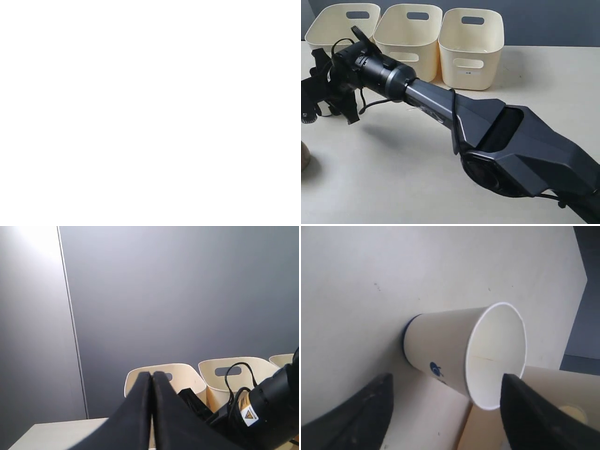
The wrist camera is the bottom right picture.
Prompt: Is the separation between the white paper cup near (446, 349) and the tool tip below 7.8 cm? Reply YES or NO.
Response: YES

